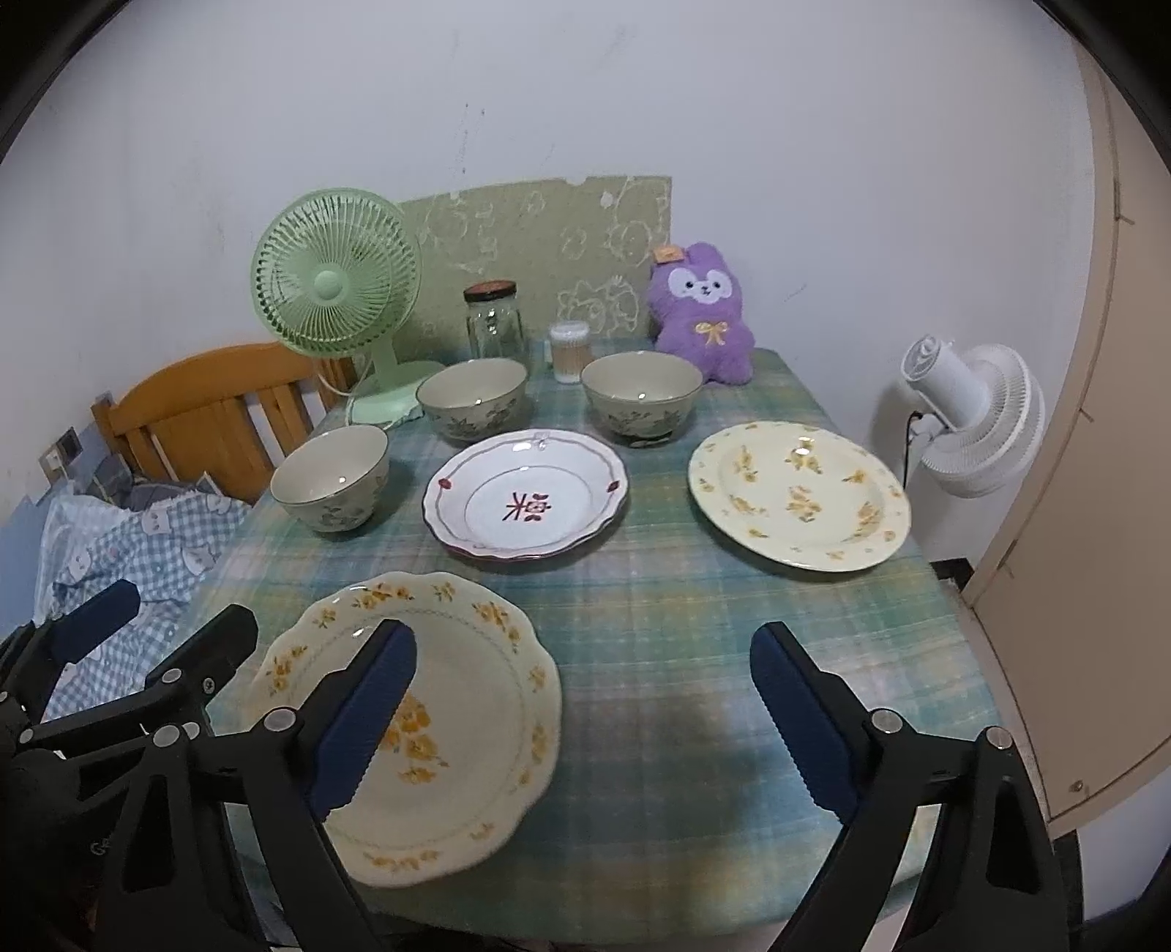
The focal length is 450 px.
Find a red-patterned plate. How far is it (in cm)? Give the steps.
Position in the image: (530, 493)
Opposite edges: (423, 512), (626, 478)
Span in pixels = sqrt((626 - 423)^2 + (512 - 478)^2) = 206 px
Real span ≈ 17.4 cm
Distance from the camera = focal length * real span / span in pixels = 450 * 17.4 / 206 = 38.0 cm
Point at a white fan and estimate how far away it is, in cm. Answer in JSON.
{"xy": [965, 460], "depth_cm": 52.2}
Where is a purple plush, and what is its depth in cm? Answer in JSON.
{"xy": [693, 295], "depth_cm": 54.3}
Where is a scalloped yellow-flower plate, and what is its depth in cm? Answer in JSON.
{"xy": [798, 493], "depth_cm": 38.9}
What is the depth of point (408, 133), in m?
0.465
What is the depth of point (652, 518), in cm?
38.6
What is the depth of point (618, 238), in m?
0.588
